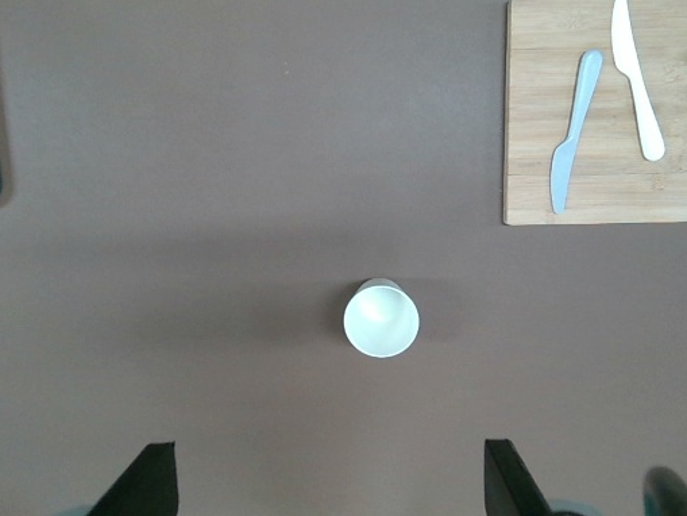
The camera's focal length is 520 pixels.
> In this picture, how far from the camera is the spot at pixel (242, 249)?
607 mm
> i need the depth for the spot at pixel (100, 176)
599 mm
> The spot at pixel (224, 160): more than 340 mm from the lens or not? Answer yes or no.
yes
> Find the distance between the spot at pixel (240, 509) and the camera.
665 mm
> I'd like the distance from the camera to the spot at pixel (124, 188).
600 mm
